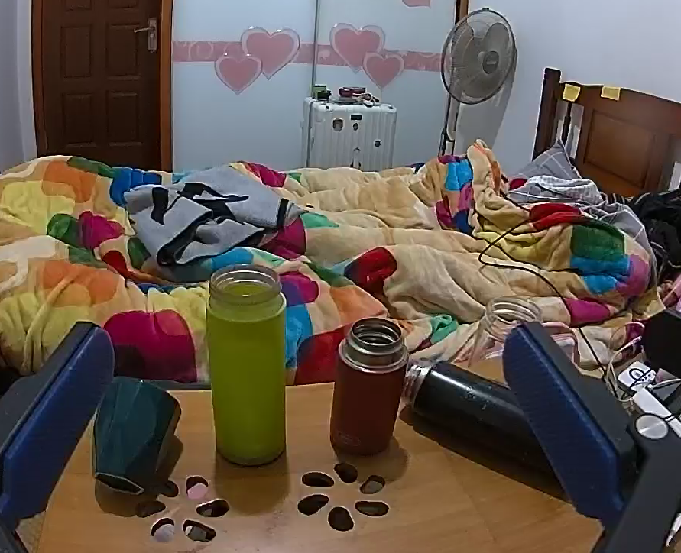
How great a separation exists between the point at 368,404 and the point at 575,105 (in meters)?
1.634

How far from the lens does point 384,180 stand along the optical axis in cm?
130.8

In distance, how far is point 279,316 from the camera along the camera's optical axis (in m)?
0.352

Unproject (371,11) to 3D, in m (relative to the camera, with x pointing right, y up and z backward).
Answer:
(0.171, 1.311, -2.082)

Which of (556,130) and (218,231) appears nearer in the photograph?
(218,231)

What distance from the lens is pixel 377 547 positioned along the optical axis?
0.337 metres

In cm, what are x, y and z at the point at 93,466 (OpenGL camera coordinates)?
(-19.7, -16.6, -32.8)

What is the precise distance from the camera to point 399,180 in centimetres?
128.1

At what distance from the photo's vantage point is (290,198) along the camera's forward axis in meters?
1.269

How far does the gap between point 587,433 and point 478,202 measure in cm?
106.7

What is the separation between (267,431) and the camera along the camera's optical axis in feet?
1.293

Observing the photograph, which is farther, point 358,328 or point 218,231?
point 218,231

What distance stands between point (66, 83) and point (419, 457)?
2.881 meters

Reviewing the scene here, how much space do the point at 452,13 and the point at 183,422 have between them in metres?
2.449

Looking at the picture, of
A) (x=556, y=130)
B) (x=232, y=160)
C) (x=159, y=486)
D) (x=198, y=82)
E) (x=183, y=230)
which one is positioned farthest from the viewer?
(x=232, y=160)

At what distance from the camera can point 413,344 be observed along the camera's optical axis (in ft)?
2.527

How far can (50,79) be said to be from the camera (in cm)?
227.5

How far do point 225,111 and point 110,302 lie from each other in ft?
5.795

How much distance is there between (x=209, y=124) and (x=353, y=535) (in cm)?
216.0

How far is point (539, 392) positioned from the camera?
10.7 centimetres

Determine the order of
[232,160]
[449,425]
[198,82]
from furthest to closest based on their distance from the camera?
[232,160] → [198,82] → [449,425]

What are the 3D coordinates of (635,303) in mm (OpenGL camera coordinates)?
(654, -88, -899)

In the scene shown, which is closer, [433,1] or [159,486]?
[159,486]
